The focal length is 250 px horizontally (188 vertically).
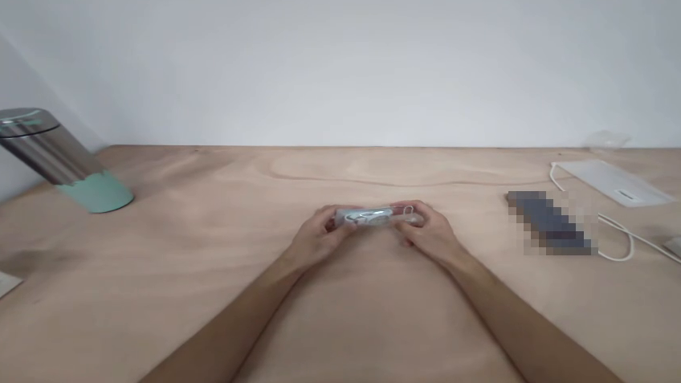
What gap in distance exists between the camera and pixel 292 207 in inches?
19.23

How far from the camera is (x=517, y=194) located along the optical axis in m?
0.481

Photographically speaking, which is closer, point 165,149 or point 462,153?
point 462,153

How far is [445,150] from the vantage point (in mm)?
643

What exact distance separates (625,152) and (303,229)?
94.2cm

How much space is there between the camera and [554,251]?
14.83 inches

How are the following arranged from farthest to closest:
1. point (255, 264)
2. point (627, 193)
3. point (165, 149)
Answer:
1. point (165, 149)
2. point (627, 193)
3. point (255, 264)

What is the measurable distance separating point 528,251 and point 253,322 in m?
0.396

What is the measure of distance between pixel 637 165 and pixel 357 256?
799 millimetres

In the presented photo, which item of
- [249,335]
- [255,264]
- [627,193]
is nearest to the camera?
[249,335]

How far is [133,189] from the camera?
558mm

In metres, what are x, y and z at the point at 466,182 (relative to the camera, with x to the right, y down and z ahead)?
(0.274, -0.025, 0.522)

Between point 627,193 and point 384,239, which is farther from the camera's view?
point 627,193

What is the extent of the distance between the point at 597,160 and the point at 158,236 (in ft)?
3.315

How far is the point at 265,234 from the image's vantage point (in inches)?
17.51

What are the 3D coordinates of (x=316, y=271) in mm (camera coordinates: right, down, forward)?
(-30, 143, 377)

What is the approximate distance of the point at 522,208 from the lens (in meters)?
0.467

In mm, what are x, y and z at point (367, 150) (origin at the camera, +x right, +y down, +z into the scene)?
(71, -143, 644)

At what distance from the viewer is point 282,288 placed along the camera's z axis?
0.337m

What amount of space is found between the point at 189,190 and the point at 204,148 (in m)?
0.202

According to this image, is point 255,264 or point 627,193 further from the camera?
point 627,193

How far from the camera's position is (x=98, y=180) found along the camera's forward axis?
0.476 m

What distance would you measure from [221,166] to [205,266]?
12.32 inches
